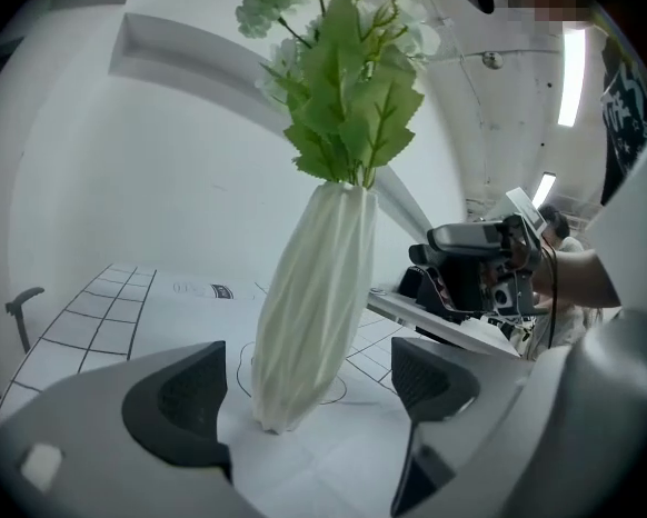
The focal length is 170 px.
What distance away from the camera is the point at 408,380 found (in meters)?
0.063

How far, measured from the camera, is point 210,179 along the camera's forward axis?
0.468 meters

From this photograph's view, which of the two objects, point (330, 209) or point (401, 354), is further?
point (330, 209)

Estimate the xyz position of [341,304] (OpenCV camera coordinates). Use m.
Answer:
(0.011, 0.027, 0.098)

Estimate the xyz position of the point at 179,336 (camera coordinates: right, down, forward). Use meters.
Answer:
(-0.200, 0.108, 0.175)

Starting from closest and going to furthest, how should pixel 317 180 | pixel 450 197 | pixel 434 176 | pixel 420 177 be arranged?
pixel 317 180 < pixel 420 177 < pixel 434 176 < pixel 450 197

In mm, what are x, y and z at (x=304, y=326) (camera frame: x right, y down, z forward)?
(-11, 40, 95)

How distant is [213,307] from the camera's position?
0.291m

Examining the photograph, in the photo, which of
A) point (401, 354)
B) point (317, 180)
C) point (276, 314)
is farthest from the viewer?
point (317, 180)

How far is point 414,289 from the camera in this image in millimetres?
1565

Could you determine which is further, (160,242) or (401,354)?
(160,242)

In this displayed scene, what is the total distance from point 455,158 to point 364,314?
2.712m

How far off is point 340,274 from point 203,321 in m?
0.267

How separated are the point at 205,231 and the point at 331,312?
58.7 centimetres

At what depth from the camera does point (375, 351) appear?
31.5 cm

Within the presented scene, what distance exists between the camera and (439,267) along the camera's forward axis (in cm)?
17.7

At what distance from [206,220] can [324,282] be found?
0.579 m

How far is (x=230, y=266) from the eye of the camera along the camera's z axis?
57.7cm

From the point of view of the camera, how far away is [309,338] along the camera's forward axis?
0.311ft

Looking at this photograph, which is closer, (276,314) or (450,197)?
(276,314)

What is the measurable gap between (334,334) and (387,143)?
4.53 inches

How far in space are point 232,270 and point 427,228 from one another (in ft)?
5.893

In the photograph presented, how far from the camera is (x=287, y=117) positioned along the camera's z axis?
22.48 inches
